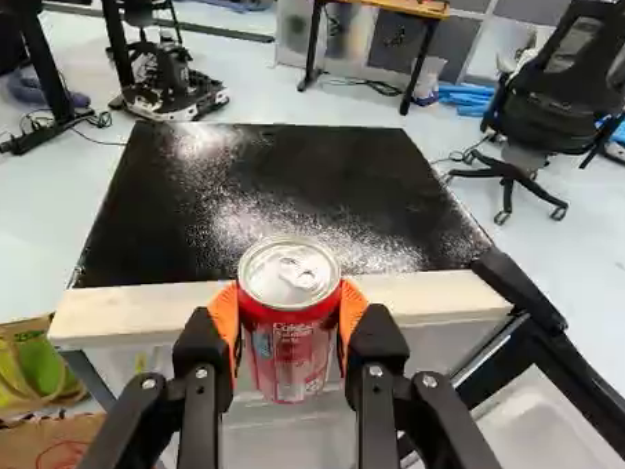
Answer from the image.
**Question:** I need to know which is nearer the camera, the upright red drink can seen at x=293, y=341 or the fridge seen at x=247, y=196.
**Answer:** the upright red drink can

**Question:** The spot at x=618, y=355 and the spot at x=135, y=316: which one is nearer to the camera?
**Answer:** the spot at x=135, y=316

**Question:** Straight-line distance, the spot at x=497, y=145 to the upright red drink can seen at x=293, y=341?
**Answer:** approximately 282.6 centimetres

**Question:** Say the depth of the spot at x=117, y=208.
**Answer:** approximately 36.8 centimetres

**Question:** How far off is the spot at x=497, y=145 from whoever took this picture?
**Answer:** approximately 254.9 centimetres

